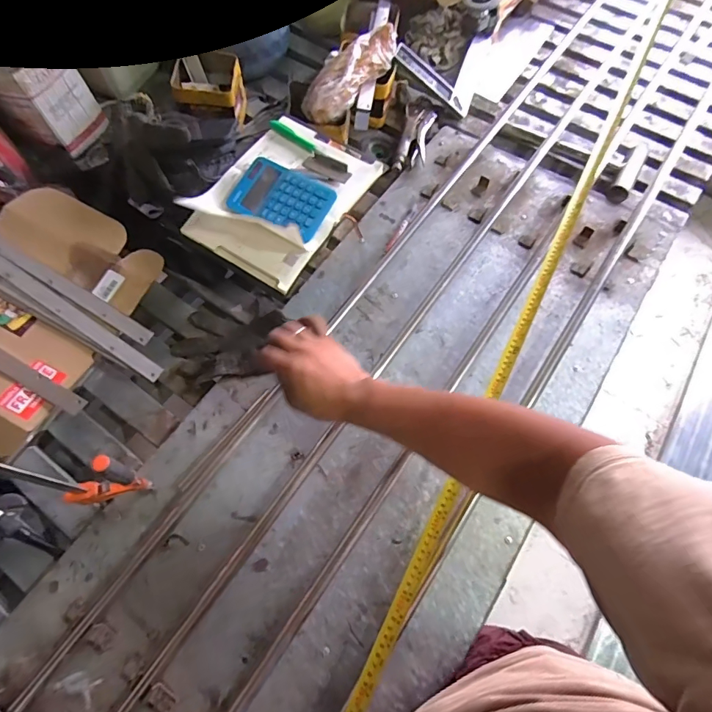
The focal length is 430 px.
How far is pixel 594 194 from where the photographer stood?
0.796m

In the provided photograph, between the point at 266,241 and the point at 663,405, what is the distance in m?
1.584

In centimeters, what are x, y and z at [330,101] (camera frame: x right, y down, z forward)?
(-4.5, -44.8, 75.9)

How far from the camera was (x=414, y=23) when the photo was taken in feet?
3.042

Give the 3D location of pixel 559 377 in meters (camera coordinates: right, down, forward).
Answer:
(0.310, 0.033, 0.656)

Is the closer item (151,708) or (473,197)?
(151,708)

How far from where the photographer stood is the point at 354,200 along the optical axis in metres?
0.673

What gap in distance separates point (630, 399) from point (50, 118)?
179.6cm

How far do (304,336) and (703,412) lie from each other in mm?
1615

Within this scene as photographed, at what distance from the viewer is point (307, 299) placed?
27.77 inches

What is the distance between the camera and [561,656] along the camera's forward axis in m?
0.436

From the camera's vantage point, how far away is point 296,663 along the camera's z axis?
0.510 m

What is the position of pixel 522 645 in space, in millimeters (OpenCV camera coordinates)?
(190, 331, 492)

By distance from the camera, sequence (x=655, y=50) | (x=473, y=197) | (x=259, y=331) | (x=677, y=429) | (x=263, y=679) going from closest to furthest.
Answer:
1. (x=263, y=679)
2. (x=259, y=331)
3. (x=473, y=197)
4. (x=655, y=50)
5. (x=677, y=429)

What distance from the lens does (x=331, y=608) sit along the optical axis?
20.96 inches

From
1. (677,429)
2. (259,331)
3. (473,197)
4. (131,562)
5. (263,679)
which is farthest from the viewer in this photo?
(677,429)

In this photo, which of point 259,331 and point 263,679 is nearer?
point 263,679

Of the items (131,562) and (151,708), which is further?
(131,562)

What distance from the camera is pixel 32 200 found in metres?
0.667

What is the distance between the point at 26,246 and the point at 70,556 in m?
0.451

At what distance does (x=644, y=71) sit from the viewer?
0.899 meters

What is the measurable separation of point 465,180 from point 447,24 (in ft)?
1.444
